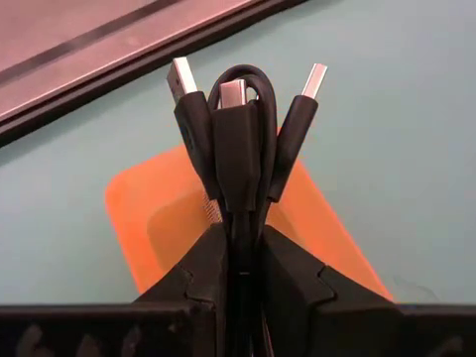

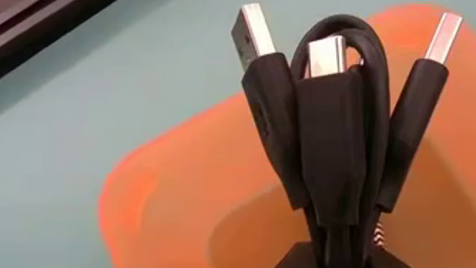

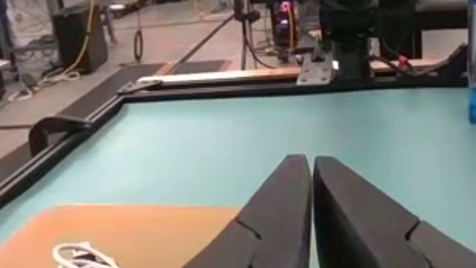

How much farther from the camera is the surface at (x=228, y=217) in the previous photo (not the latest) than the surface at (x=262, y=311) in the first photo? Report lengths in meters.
0.110
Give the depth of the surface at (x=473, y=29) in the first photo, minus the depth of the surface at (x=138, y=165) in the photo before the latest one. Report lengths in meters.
0.145
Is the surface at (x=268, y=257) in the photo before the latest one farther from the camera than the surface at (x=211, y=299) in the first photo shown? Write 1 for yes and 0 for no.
1
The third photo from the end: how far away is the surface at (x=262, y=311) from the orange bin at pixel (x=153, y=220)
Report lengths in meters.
0.188
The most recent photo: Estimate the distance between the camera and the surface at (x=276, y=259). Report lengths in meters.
0.064
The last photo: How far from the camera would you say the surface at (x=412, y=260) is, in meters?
0.063
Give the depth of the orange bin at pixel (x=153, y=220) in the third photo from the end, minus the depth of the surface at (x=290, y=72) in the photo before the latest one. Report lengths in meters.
0.165
